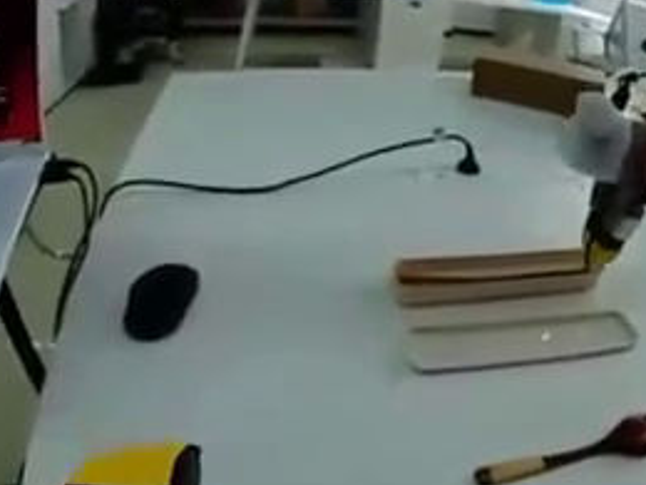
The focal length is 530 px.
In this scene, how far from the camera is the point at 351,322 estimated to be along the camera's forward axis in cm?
50.7

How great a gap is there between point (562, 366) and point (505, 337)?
6.4 cm

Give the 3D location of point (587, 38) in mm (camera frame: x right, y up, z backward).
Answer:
(1633, 1311, -2849)

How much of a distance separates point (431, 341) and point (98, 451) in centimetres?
31.7

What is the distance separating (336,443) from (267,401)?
0.071 meters

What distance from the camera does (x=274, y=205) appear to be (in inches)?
27.38

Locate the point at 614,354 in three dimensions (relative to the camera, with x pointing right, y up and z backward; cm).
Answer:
(28.0, -11.6, -45.1)

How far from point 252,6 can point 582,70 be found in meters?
2.964

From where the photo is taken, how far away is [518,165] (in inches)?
32.18

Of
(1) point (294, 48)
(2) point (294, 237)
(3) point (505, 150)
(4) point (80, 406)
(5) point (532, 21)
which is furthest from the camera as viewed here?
(1) point (294, 48)

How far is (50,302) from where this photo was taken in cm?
184.2

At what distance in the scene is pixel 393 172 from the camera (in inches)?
30.84

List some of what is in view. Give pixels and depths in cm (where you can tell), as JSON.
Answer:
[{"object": "lid", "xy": [520, 341], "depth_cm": 47.5}, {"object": "black cable", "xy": [259, 190]}, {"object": "case", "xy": [495, 274], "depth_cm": 54.3}, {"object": "spoon", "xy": [577, 453], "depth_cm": 35.8}, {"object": "white table", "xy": [284, 429], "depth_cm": 40.3}, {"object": "black mouse", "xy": [160, 299], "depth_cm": 50.1}]

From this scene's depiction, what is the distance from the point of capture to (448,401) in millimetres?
420

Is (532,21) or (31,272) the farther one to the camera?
(532,21)

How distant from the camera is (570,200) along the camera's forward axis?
0.716 metres

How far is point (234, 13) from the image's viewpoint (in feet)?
17.749
